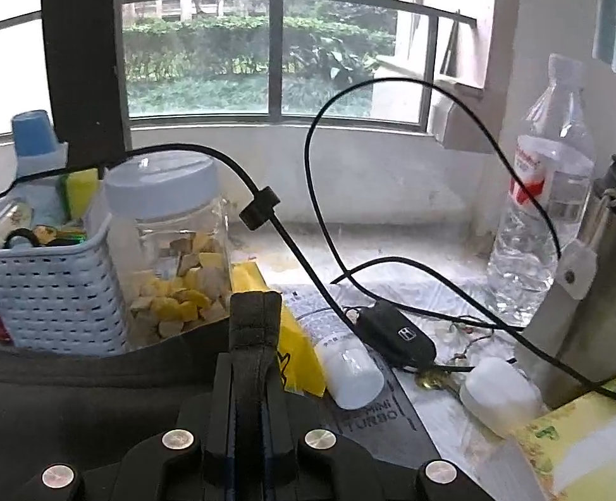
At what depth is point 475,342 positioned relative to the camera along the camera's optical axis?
284mm

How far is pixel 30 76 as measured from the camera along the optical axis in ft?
4.48

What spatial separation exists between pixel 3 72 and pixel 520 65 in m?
2.47

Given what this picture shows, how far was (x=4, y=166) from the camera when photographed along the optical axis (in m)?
1.46

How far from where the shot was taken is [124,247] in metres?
0.20

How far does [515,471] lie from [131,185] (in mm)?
250

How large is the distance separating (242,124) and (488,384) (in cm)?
165.2

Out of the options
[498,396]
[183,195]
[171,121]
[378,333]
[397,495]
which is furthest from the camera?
[171,121]

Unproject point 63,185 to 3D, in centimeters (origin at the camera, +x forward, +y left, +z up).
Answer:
(22.5, 16.4, 4.6)

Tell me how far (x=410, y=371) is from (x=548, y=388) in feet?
0.34

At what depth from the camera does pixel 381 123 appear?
1861 mm

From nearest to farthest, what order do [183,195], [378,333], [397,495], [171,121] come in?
[397,495], [183,195], [378,333], [171,121]

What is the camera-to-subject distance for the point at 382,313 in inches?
11.35

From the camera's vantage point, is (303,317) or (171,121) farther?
(171,121)

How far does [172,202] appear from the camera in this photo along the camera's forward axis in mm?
188

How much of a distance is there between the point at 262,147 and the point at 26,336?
5.239 ft

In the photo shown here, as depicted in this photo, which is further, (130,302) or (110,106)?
(110,106)

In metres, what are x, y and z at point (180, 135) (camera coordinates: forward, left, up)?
(1.597, 0.547, 0.510)

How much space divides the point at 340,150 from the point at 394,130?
0.32 meters

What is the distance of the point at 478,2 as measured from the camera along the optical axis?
1.48m

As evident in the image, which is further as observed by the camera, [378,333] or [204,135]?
[204,135]

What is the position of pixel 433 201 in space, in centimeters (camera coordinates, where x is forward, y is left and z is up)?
(186.2, -62.8, 24.1)

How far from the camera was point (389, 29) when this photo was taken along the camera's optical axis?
1640mm
